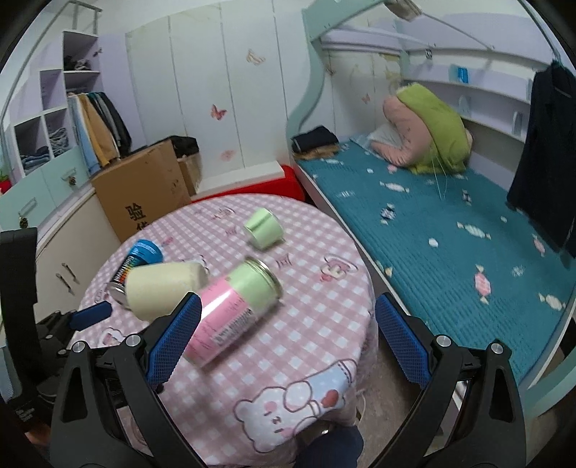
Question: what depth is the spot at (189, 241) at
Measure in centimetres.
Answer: ~42 centimetres

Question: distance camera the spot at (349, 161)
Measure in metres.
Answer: ~1.43 metres

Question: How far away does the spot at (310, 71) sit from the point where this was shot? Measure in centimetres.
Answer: ~138 centimetres

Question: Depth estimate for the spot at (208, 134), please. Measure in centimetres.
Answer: ~152 centimetres

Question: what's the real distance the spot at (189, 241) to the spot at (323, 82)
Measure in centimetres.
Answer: ~165 centimetres

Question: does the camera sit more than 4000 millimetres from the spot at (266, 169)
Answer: Nope

